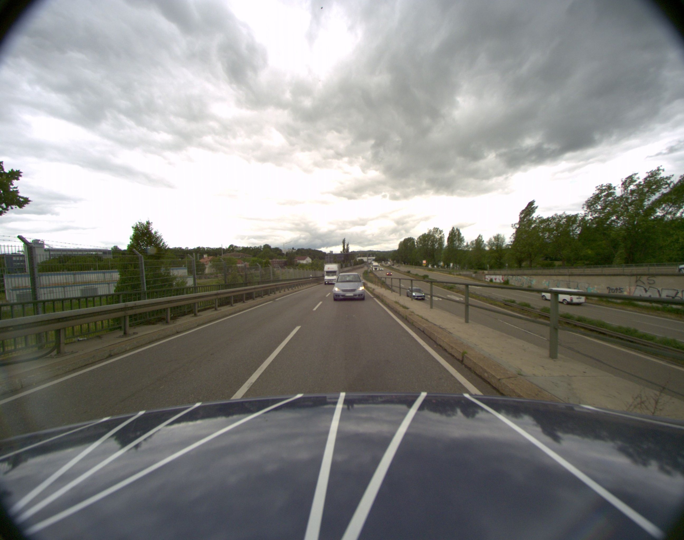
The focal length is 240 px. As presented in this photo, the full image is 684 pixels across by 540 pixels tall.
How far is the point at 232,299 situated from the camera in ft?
36.3

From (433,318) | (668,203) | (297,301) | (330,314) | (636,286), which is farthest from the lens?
(668,203)

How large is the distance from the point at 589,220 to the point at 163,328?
206ft

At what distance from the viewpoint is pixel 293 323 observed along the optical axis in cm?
811

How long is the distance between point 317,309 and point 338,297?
2.18m

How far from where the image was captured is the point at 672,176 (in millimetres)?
37103

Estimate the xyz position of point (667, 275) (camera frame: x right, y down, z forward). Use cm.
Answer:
(3469, 29, 2570)

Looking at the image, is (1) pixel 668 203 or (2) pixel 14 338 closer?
(2) pixel 14 338

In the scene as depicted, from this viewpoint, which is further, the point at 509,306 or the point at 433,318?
the point at 509,306

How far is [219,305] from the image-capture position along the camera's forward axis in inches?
433

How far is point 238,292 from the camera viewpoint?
11440mm

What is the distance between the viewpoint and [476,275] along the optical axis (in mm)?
66240

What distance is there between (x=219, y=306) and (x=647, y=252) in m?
66.5

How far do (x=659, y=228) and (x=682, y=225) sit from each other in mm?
8959

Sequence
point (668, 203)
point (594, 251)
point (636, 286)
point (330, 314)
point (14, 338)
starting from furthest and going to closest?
point (594, 251) → point (668, 203) → point (636, 286) → point (330, 314) → point (14, 338)

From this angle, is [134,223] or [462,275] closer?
[134,223]

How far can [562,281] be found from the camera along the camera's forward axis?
127ft

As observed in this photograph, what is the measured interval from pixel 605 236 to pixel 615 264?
18.2 ft

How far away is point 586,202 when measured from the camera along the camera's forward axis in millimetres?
46743

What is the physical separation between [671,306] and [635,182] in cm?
2970

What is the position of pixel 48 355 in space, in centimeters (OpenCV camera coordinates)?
(-603, 169, 491)

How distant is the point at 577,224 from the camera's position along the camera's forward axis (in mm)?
51160

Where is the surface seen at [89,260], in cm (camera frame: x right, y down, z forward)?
(-626, -29, 592)
